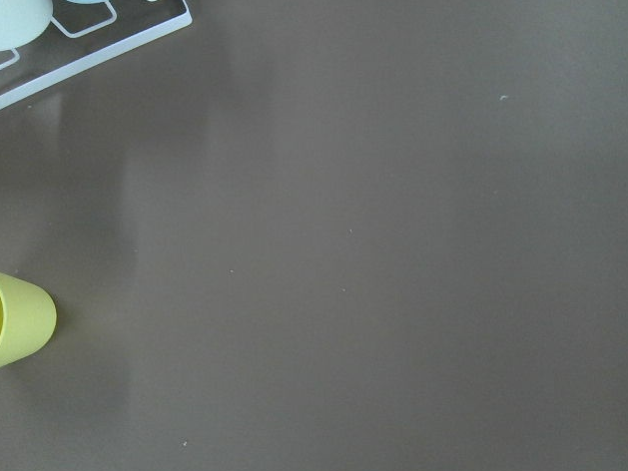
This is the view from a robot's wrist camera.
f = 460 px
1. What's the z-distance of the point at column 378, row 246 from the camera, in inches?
14.9in
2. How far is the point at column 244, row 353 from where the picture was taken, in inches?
14.2in
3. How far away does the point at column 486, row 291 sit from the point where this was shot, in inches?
14.8in
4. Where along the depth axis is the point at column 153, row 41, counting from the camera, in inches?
15.6in
